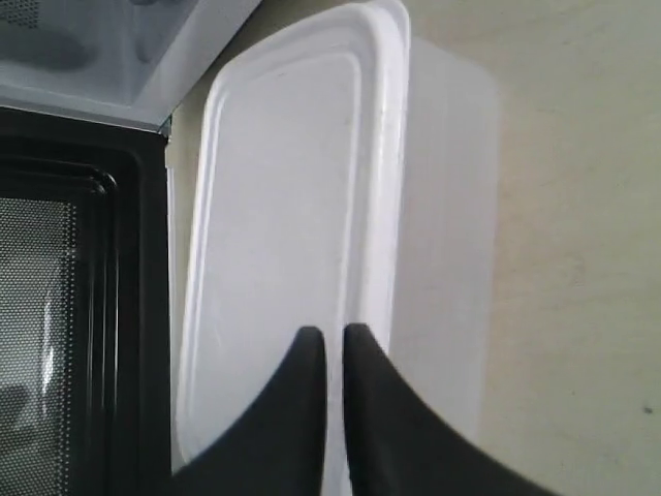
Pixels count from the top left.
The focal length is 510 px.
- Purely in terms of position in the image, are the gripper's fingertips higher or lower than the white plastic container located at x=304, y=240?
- lower
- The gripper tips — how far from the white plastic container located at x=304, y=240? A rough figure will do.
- 6 cm
